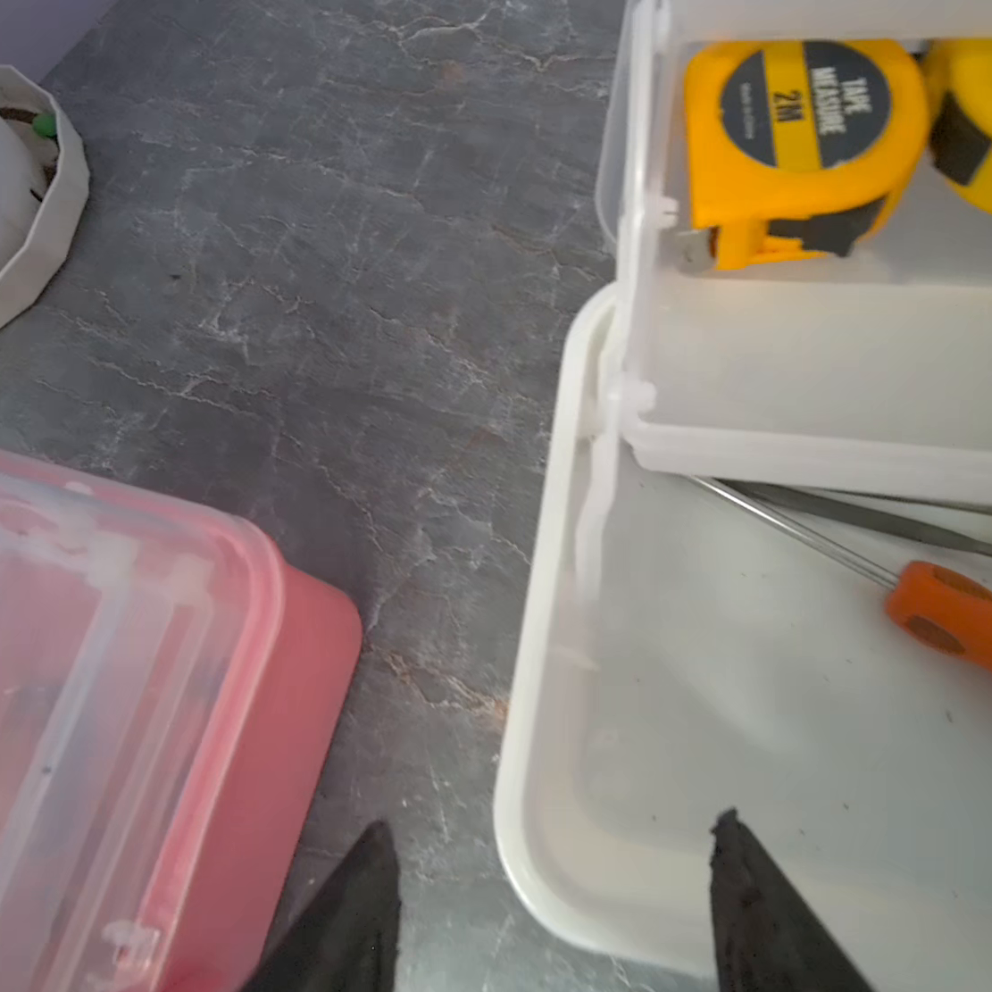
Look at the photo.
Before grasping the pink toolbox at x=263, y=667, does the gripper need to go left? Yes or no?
yes
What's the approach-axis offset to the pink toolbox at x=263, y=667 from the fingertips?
roughly 0.058 m
